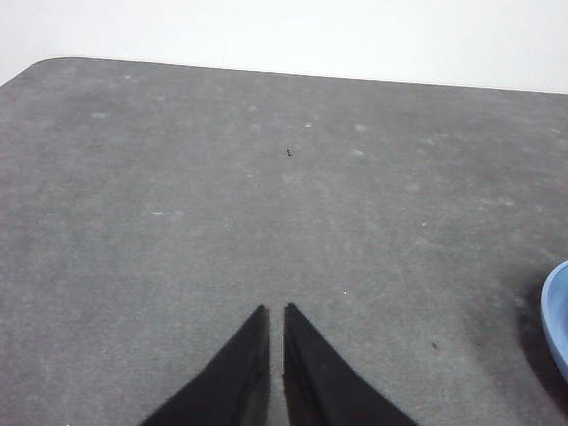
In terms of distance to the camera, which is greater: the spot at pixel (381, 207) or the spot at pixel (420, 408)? The spot at pixel (381, 207).
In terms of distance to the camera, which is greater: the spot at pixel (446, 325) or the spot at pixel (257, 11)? The spot at pixel (257, 11).
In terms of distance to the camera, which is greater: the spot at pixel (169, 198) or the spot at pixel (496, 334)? The spot at pixel (169, 198).
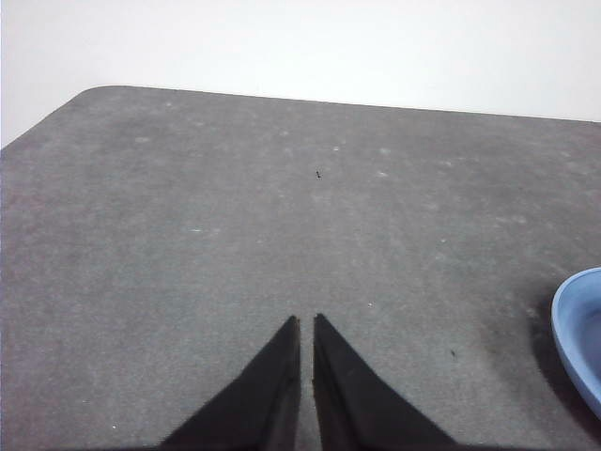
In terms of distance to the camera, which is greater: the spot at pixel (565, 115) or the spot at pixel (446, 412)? The spot at pixel (565, 115).
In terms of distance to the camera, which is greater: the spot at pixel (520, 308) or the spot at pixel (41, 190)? The spot at pixel (41, 190).
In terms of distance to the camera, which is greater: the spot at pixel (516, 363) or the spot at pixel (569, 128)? The spot at pixel (569, 128).
